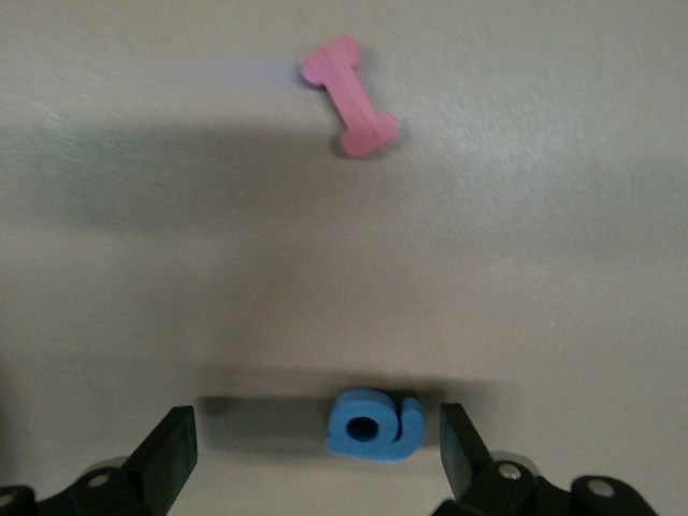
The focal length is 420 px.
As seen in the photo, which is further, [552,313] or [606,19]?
[552,313]

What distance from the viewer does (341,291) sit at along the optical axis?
13.7 cm

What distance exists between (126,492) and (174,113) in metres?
0.103

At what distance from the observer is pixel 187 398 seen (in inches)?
5.75

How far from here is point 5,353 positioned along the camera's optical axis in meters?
0.142

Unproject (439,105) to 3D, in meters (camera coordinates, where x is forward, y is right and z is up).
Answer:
(0.124, 0.028, 0.046)

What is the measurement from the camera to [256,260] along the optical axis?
0.135 metres

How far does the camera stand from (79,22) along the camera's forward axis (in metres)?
0.119

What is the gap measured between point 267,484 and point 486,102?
152 mm

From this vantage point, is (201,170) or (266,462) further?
(266,462)

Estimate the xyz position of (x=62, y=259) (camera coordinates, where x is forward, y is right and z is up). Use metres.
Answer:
(0.135, -0.093, 0.000)

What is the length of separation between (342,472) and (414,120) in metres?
0.125

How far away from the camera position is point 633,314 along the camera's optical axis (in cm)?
13.8

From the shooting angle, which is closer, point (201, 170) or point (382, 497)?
point (201, 170)

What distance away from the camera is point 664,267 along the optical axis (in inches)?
5.30

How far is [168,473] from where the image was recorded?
125 mm

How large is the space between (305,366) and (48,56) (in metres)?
0.123
